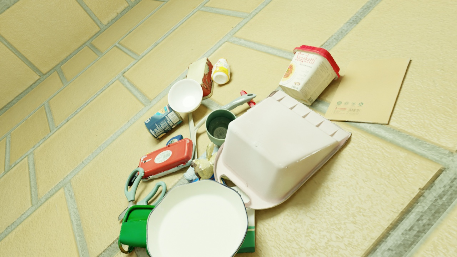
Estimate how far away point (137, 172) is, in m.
1.02
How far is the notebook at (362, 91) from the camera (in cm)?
79.1
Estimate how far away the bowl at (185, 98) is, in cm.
107.8
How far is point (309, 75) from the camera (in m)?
0.80
